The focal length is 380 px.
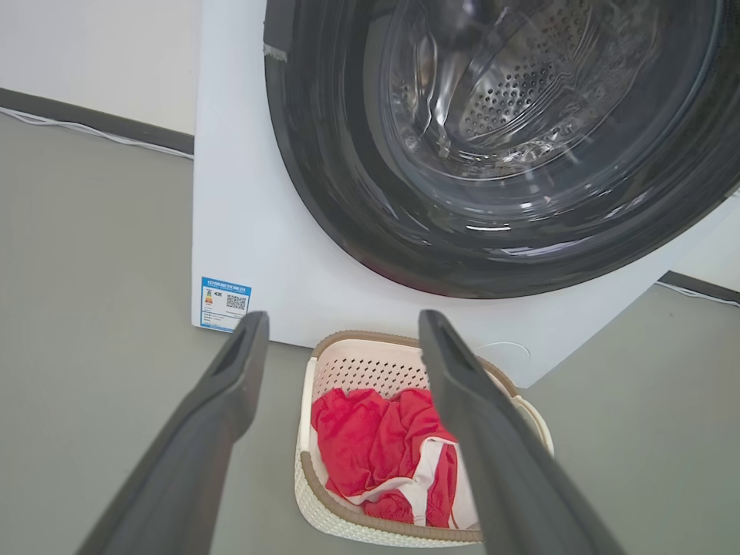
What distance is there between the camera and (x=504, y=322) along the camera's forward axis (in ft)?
1.815

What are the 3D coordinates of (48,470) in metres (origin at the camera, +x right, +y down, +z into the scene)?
(-0.366, 0.222, 0.398)

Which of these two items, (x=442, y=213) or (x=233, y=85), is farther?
(x=442, y=213)

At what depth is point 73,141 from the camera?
0.783 meters

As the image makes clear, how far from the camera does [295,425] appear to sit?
52.7cm

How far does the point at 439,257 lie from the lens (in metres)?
0.436

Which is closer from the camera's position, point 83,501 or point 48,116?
point 83,501

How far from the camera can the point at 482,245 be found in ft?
1.435

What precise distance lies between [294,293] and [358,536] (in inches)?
11.57

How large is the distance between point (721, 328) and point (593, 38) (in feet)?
3.764

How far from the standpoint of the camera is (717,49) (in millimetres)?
308

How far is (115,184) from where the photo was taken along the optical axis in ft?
2.419

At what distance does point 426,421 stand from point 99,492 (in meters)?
0.394

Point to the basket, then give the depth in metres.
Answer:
[358, 363], 0.521 metres

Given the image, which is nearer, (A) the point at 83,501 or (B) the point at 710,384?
(A) the point at 83,501

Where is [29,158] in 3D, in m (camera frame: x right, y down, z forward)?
(-0.710, -0.248, 0.711)

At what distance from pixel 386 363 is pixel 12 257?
0.626 metres

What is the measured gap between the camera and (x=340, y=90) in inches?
12.27
